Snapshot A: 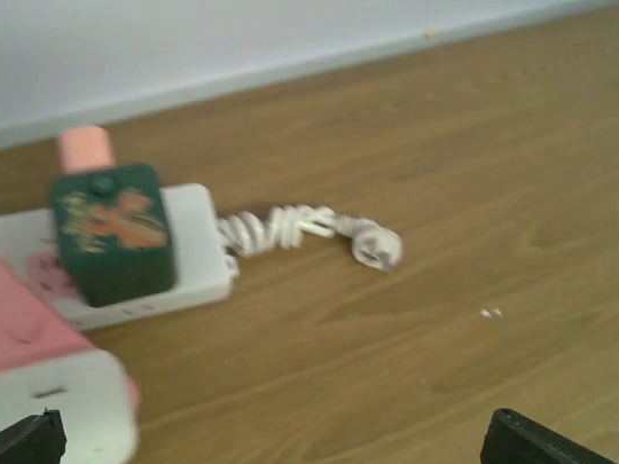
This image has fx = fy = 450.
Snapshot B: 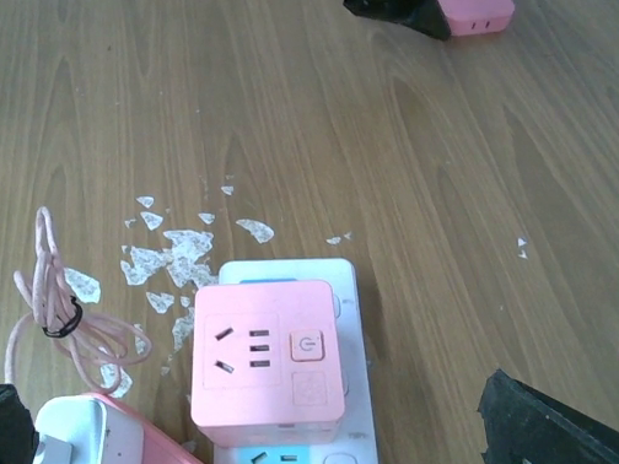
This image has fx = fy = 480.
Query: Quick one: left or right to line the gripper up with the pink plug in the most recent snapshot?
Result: right
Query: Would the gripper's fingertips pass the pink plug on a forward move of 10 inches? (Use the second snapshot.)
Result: No.
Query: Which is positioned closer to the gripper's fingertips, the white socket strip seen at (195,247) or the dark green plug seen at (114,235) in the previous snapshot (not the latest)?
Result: dark green plug
